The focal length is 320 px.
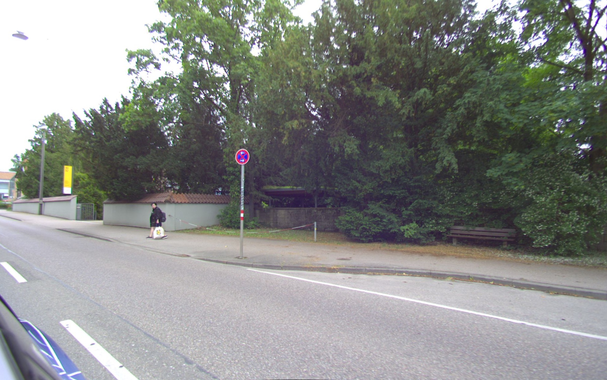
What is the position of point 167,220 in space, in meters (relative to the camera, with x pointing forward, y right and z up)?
(13.71, -5.71, -1.32)

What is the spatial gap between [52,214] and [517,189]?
39.0 meters

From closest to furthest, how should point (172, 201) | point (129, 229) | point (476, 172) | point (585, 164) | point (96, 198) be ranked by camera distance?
point (585, 164) < point (476, 172) < point (172, 201) < point (129, 229) < point (96, 198)

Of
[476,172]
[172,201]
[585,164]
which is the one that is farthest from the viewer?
[172,201]

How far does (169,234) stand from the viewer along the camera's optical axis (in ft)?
49.7

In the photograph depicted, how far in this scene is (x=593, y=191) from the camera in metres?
8.95

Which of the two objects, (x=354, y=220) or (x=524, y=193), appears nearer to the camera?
(x=524, y=193)

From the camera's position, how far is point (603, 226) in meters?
8.54

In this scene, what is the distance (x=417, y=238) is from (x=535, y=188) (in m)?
3.91

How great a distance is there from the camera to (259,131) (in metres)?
12.3

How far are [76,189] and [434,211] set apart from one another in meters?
33.6

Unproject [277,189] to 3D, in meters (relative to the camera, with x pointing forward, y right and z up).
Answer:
(20.18, -1.38, -0.05)

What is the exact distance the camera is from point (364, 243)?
11766mm

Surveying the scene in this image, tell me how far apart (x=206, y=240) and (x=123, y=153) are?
845cm

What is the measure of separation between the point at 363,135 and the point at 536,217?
618 centimetres

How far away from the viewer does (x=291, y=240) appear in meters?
12.6

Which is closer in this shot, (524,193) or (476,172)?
(524,193)

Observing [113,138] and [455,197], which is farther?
[113,138]

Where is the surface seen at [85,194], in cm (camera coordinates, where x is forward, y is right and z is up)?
(3013, -2035, -54)

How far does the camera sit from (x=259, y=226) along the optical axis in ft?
63.2

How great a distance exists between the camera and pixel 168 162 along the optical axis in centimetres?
1690

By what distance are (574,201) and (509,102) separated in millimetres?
3129

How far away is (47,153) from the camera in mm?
44032
